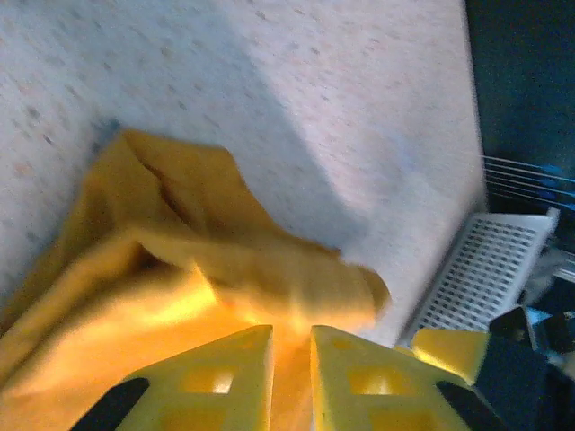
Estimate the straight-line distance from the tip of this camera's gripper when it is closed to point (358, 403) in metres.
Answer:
0.037

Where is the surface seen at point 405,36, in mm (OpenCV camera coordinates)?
(88, -134, 259)

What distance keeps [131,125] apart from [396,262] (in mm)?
330

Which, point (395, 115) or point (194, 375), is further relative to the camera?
point (395, 115)

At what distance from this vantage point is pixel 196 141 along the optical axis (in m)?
0.163

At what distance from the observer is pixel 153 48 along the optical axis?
0.136 m

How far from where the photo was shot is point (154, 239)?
0.484 feet

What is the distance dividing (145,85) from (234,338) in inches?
4.25

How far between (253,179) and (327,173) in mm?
68

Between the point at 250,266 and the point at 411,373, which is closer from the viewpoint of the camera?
the point at 411,373

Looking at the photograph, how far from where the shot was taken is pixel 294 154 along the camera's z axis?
0.215 m

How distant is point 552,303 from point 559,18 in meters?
0.550

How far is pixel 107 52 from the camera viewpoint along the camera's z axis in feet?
0.410

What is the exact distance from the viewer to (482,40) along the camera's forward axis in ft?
1.105

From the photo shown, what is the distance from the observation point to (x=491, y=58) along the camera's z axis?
34.9 cm

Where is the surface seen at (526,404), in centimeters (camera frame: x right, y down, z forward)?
(11.7, 9.3, 16.9)

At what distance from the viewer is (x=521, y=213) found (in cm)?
58.8

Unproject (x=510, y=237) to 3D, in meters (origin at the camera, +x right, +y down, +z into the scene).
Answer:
(0.315, 0.032, 0.488)

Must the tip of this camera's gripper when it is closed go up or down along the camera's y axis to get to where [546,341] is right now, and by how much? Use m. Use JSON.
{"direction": "down", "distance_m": 0.050}

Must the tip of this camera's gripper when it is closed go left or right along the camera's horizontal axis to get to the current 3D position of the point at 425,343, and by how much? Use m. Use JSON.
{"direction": "right", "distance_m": 0.079}

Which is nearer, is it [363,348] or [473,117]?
[363,348]

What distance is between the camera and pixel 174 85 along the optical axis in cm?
14.7

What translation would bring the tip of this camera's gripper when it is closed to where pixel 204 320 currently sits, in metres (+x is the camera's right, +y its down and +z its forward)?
(-0.045, 0.021, 0.089)

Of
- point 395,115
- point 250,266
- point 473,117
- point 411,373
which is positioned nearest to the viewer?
point 411,373

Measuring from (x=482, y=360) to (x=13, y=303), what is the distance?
0.215 m

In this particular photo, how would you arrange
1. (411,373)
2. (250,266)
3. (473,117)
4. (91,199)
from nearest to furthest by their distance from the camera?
(411,373)
(91,199)
(250,266)
(473,117)

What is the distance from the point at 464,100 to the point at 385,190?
165 millimetres
